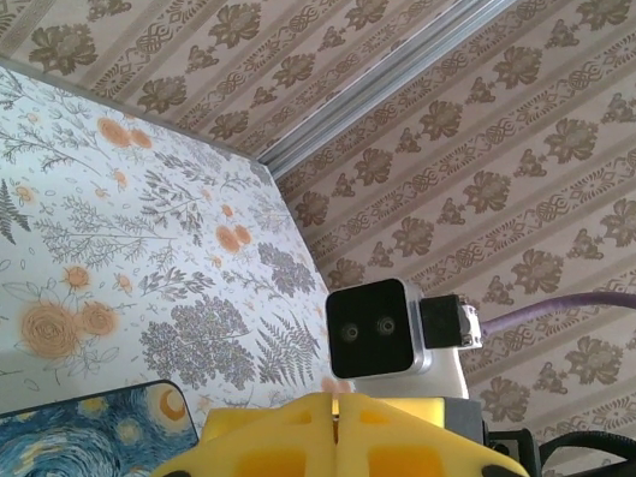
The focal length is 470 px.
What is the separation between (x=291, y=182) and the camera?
34.63 inches

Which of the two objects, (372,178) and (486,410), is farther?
(372,178)

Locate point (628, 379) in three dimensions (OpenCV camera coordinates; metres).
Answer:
(0.417, 0.189, 0.613)

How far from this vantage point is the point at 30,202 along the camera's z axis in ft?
1.273

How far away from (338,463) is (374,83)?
0.788 m

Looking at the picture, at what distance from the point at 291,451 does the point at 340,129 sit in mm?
800

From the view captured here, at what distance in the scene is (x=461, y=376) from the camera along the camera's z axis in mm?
202

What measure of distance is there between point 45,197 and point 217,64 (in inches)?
12.24

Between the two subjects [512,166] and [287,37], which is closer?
[287,37]

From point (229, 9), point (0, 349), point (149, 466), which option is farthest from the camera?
point (229, 9)

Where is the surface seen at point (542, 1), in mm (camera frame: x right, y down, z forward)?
(340, -358, 700)

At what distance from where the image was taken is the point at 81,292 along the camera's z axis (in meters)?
0.381

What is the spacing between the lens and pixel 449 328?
0.200 m

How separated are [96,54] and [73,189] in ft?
0.613

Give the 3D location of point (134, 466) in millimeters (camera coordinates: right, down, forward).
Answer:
(-100, 125, 254)

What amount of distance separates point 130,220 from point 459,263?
1.591 feet

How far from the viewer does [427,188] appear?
761mm

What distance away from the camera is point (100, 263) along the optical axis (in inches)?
16.28

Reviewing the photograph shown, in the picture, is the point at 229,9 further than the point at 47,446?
Yes

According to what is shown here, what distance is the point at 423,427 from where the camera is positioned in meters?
0.075

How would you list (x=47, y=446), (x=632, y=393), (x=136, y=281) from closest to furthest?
1. (x=47, y=446)
2. (x=136, y=281)
3. (x=632, y=393)

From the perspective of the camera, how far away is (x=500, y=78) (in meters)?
0.720
